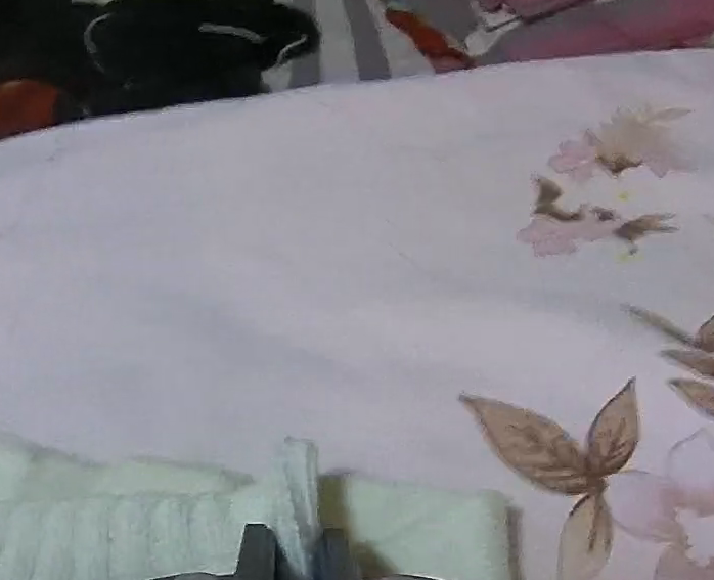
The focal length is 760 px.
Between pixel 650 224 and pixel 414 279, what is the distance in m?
0.090

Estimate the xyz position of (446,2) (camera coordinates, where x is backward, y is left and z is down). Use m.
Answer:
(-1.254, -0.159, -0.498)

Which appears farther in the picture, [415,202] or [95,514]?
[415,202]

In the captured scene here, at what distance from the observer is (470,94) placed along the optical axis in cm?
34.3

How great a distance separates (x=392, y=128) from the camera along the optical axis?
32.7 cm

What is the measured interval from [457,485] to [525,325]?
63 mm

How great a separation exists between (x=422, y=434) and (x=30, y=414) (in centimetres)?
11.6

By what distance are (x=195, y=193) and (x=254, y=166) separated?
28 mm

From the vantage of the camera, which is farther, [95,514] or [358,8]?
[358,8]

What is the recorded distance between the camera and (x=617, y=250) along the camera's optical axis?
0.251 m

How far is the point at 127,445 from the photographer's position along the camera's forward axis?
20.0 cm

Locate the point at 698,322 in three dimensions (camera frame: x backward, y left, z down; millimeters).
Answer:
(-219, -105, 8)

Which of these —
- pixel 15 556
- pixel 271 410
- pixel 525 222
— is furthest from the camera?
pixel 525 222

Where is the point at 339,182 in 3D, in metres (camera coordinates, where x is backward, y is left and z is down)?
(-0.296, 0.007, -0.042)

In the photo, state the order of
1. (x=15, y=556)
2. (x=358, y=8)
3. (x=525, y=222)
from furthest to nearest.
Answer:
(x=358, y=8) > (x=525, y=222) > (x=15, y=556)

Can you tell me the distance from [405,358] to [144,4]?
978mm

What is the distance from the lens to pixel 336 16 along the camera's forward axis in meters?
1.347

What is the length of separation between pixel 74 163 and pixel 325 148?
0.397ft

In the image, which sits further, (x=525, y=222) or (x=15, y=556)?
(x=525, y=222)

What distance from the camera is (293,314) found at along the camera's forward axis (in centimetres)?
24.0

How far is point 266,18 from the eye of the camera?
1.153 meters

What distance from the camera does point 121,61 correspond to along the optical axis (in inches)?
40.68

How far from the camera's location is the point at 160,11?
1036 mm
